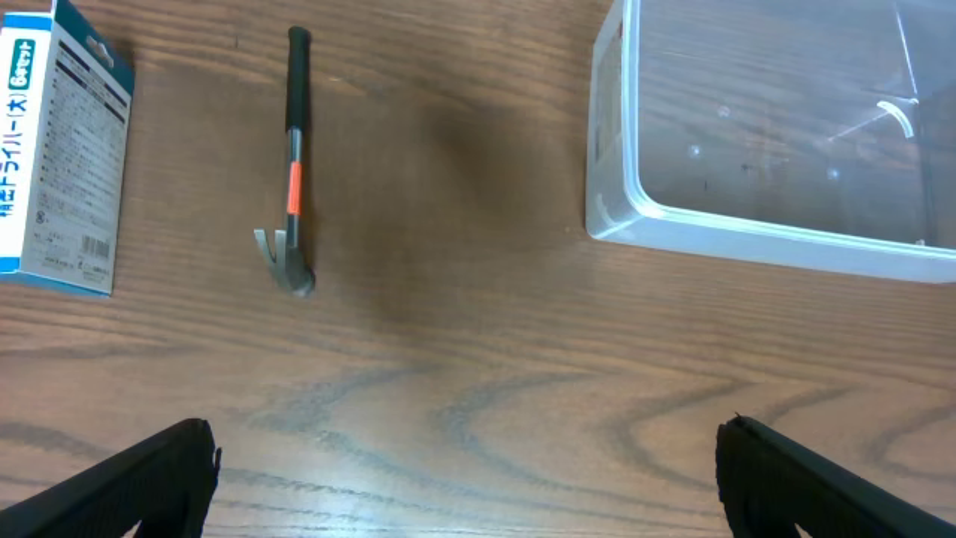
### Is the hammer located at (290, 269) on the left or right of the gripper as seen in the photo? Use a full sentence.
To line up with the hammer located at (290, 269), the gripper must shift left.

### Aligning with the container located at (771, 132). Lateral correction? Vertical correction? Answer in millimetres. Use a full sentence.
The alignment correction needed for the container located at (771, 132) in the gripper's own frame is 231 millimetres right and 2 millimetres up.

### Relative to the hand, does the small printed box located at (67, 84) fall on the left or right? Use a full sentence.
To center on the small printed box located at (67, 84), the arm must translate left.

### What advance is still needed to bring the fingertips level with the small printed box located at (67, 84)? Answer in millimetres. Use a full sentence.
In the pointing direction, the distance still to close between the jaws and the small printed box located at (67, 84) is 197 millimetres.

### I'd like the distance from the camera to the container located at (771, 132). Answer in millimetres. Use a full sentence.
The container located at (771, 132) lies at roughly 383 millimetres from the camera.

### Tell me the along-axis distance from the gripper's tips to the hammer located at (290, 269). Answer in millimetres. Use a full sentence.
Moving straight along its axis, the tool tip reaches the level of the hammer located at (290, 269) after 192 millimetres.

